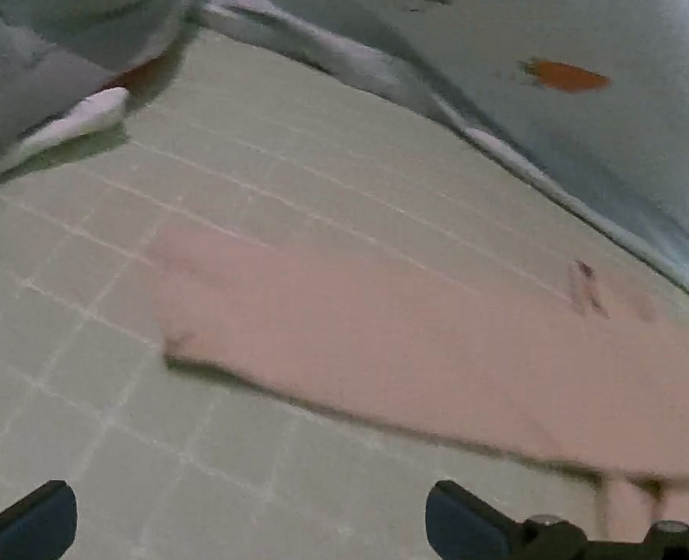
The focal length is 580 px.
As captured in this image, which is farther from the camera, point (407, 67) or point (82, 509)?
point (407, 67)

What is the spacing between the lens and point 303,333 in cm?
30.1

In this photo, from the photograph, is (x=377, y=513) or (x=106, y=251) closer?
(x=377, y=513)

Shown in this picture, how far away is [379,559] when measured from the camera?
0.231 metres

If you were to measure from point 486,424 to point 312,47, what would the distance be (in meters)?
0.362

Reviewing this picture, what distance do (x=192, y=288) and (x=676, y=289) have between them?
451mm

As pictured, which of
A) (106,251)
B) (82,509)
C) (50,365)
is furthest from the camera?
(106,251)

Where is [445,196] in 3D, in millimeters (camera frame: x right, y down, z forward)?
(78, -64, 437)

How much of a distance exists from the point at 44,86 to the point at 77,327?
6.18 inches

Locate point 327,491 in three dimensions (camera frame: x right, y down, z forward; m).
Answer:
(-0.006, 0.093, 0.245)

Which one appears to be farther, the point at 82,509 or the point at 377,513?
the point at 377,513

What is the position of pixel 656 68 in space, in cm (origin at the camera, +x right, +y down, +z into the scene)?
(25.0, -17.0, 39.0)

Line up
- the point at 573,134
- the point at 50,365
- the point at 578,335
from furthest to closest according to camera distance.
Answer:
the point at 573,134 > the point at 578,335 > the point at 50,365

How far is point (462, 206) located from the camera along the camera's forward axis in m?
0.436

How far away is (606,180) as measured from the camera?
1.570 ft

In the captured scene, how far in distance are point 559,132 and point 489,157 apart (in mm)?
70

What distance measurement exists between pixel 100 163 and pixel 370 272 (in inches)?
7.11

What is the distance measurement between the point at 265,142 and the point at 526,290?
21.0 centimetres

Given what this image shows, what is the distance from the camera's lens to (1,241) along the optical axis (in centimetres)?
27.2

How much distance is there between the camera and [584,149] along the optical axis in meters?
0.468

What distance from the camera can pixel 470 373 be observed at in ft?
1.065

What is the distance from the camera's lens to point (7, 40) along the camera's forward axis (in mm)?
270

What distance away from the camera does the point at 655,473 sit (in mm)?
301
